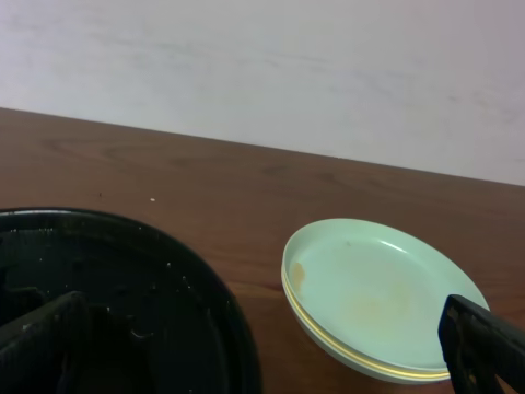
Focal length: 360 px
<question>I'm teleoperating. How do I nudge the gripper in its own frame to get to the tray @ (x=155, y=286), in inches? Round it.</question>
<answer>4 inches to the left; 5 inches down; 7 inches forward</answer>
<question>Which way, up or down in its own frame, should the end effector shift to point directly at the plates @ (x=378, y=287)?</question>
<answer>down</answer>
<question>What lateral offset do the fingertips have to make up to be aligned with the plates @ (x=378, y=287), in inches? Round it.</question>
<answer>5 inches to the right</answer>
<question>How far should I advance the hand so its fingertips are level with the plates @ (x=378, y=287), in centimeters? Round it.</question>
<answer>around 22 centimeters</answer>
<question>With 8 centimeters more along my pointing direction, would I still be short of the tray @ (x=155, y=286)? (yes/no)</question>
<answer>yes</answer>
